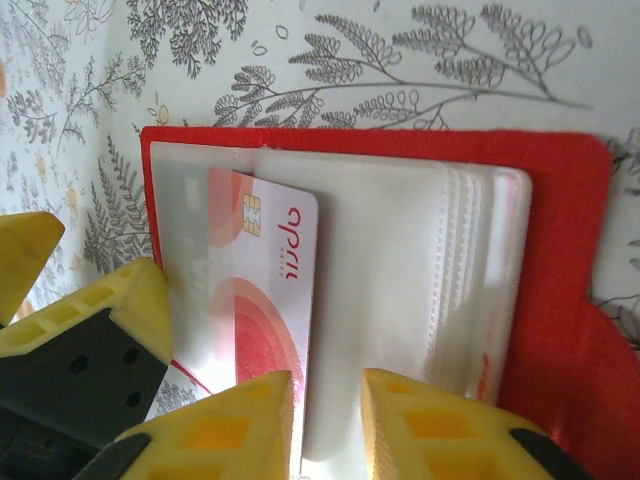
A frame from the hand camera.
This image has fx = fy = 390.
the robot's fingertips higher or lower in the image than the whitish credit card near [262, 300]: lower
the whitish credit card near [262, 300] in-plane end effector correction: left: 0.019 m, then up: 0.004 m
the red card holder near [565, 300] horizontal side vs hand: right
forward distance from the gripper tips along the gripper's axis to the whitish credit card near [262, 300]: 0.031 m
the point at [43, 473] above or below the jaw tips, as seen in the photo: below
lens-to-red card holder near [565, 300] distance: 0.073 m
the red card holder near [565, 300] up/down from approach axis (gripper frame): up: 0.030 m
